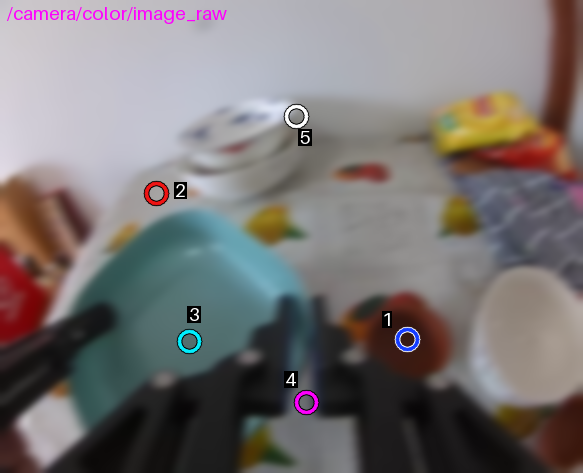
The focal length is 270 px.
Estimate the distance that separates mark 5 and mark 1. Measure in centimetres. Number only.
42.3

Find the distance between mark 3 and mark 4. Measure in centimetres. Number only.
11.6

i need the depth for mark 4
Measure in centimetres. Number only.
19.5

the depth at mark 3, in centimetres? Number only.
14.5

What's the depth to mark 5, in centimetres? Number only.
47.7

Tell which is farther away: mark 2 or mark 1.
mark 2

